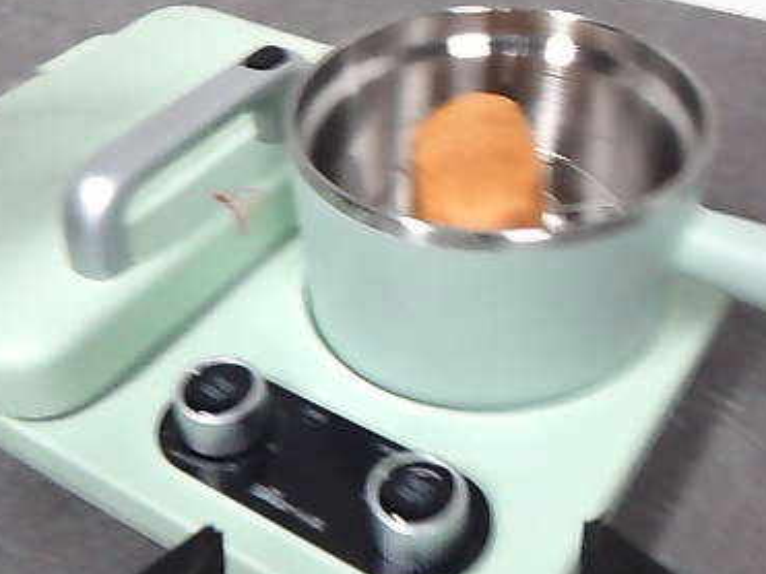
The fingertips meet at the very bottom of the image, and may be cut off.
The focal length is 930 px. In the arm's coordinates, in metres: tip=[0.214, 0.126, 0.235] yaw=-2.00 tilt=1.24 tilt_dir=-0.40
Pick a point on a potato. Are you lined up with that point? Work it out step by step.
Potato: pixel (475, 162)
Spot straight below the gripper: below the image
Gap right in the image ≈ 0.022 m
Gap up in the image ≈ 0.216 m
Image right, in the arm's axes = (cos(yaw), sin(yaw)) = (cos(-2.00), sin(-2.00)) = (-0.416, -0.909)
Image up, in the arm's axes = (-sin(yaw), cos(yaw)) = (0.909, -0.416)
Move = gap right * image right + gap up * image up = 0.022 * (-0.416, -0.909) + 0.216 * (0.909, -0.416) = (0.187, -0.110) m
Goal = tip + move = (0.214, 0.126) + (0.187, -0.110) = (0.401, 0.016) m
Length of the move = sqrt(0.187^2 + (-0.110)^2) = 0.217 m
Lined up (within 0.02 m)? 0.217 >= 0.02, so no
